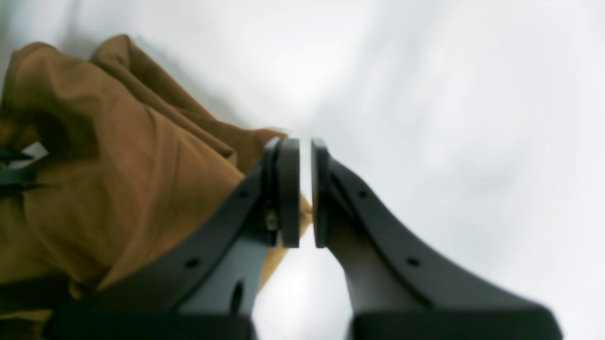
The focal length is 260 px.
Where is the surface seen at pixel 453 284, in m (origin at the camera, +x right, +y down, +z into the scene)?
(0.030, 0.023, 0.052)

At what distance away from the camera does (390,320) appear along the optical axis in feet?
0.129

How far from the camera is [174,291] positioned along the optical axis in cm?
5.0

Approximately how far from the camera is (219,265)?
5.9cm

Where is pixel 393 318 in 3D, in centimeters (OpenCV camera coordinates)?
(1.4, 2.3, 3.9)

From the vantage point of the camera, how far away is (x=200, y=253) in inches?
2.41

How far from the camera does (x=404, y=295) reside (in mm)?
52

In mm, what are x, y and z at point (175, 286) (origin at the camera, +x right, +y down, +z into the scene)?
(-25, 23, 51)

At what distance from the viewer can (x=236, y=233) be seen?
6.8 cm

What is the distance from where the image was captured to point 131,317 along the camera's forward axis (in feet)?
0.128

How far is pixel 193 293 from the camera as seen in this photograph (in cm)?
5.1

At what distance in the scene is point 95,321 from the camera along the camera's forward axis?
0.127 ft
